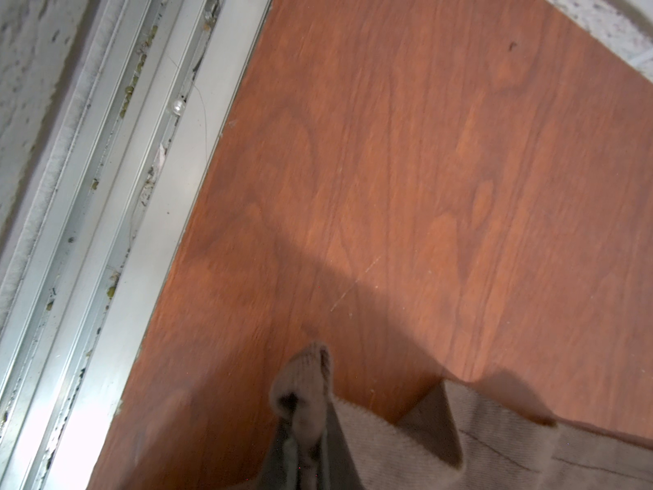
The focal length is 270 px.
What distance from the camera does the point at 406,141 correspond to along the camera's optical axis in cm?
15.8

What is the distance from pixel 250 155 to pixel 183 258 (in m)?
0.058

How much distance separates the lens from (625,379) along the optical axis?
20.4cm

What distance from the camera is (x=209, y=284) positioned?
13.3cm

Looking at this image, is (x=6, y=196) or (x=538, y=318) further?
(x=538, y=318)

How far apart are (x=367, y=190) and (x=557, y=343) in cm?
16.0

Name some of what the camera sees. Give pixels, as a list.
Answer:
- hem [305,381]

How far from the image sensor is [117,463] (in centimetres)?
12.3

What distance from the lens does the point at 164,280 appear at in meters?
0.137

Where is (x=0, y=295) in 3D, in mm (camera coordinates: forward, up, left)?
(138, -26, 179)

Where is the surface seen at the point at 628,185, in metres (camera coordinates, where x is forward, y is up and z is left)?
(0.200, 0.038, -0.204)

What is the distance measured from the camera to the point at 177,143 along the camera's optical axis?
0.147 meters

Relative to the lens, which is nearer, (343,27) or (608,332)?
(343,27)

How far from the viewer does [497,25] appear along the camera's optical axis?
171mm

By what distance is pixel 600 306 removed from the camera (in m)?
0.197

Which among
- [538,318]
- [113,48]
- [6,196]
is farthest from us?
[538,318]

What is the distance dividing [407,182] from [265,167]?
79mm

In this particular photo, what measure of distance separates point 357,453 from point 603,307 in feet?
0.636
